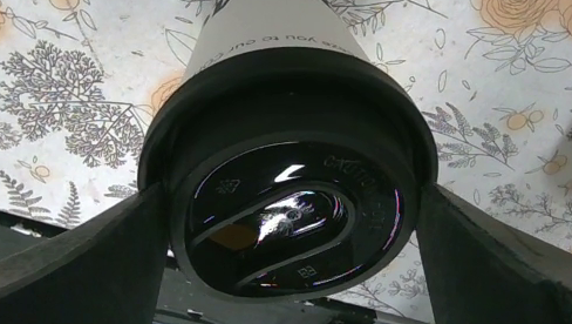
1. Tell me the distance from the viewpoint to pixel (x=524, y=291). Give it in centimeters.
7.7 cm
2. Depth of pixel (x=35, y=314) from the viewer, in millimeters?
74 mm
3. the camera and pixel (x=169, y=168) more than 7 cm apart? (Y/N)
Y
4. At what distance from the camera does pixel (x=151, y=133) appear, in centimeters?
13.6 cm
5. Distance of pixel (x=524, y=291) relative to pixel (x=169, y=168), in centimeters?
9.3 cm
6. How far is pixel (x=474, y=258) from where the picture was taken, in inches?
3.9 in
